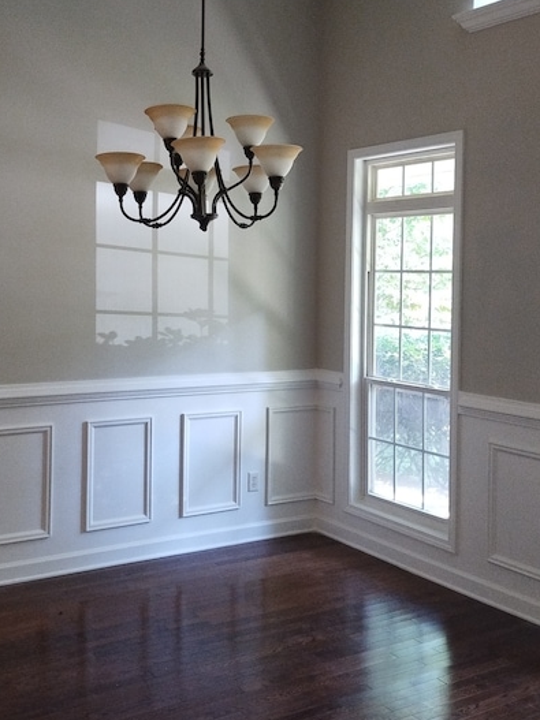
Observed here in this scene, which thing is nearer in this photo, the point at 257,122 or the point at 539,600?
the point at 257,122

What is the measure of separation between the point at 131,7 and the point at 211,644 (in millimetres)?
3103

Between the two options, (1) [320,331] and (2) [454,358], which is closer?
(2) [454,358]

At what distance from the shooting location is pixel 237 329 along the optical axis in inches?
182

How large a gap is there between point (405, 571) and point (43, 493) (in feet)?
6.25

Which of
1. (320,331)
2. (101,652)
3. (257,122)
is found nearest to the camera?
(257,122)

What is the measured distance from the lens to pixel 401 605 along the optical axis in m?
3.94

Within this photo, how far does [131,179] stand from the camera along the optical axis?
284 cm

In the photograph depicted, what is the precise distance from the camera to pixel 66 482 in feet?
13.5

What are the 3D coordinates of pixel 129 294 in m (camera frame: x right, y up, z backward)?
(-0.74, 0.35, -4.20)

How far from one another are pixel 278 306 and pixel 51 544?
6.01 feet

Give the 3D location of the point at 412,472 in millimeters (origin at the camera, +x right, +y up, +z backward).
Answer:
(755, -591, -4479)

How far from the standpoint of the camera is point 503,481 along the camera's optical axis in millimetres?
3924

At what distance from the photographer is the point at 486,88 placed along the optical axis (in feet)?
12.6

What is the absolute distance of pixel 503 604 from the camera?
3.94m

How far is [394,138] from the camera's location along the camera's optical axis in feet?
14.3

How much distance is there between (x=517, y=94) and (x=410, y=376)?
155 centimetres

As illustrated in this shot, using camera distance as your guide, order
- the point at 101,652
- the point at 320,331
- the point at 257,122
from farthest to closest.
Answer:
the point at 320,331
the point at 101,652
the point at 257,122

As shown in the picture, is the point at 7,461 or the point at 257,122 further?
the point at 7,461

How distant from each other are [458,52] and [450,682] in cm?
284

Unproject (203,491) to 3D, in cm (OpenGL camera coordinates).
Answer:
(-38, -72, -457)

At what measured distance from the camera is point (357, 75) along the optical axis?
457 cm

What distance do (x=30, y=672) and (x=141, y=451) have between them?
54.5 inches
